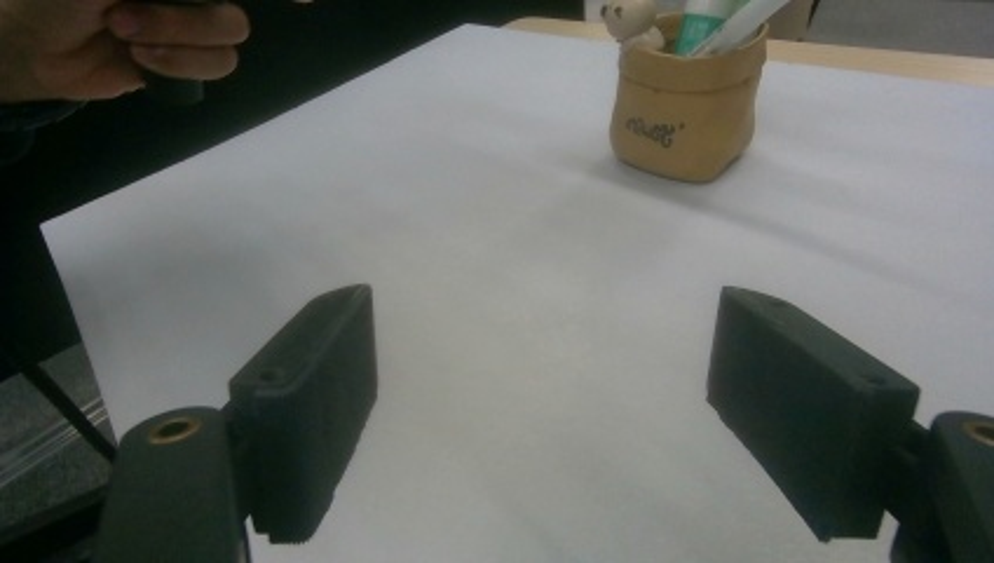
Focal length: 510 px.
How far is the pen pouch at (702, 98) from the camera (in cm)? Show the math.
Physical size ≈ 7.5 cm
Opposite edges: (618, 87), (753, 106)
Apparent size = √((753 − 618)² + (106 − 87)²) = 136 px
Depth = focal length × physical size / apparent size = 510 × 7.5 / 136 = 28.1 cm
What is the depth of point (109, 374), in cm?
27.9
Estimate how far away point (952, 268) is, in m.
0.225
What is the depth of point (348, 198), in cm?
37.2
